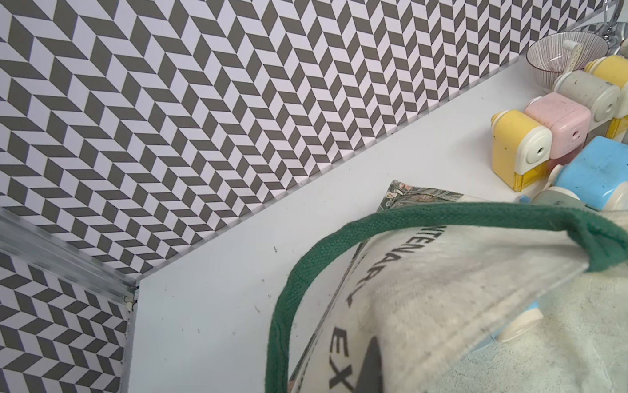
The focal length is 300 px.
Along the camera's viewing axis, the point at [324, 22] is 18.3 inches out.
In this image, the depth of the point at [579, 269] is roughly 2.9 inches.
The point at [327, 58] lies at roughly 19.6 inches from the camera.
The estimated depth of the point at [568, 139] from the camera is 13.5 inches.
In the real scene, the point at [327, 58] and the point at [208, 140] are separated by 9.2 inches, point to point.
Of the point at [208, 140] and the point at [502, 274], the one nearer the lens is the point at [502, 274].
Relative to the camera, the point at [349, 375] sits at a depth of 3.5 inches.
